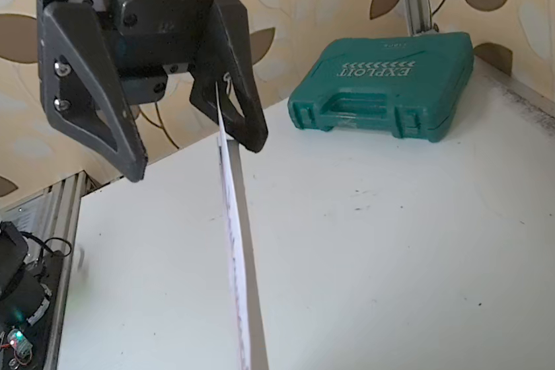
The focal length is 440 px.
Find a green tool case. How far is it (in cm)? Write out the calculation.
Location: (379, 84)
Edge pixels: (308, 73), (463, 89)
Size in the image = sqrt((463 - 308)**2 + (89 - 73)**2) = 156 px
Real size ~ 23.7 cm
Distance = focal length * real size / size in the image = 440 * 23.7 / 156 = 66.8 cm
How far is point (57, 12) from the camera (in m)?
0.215
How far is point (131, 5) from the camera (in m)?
0.238
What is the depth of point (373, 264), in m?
0.499
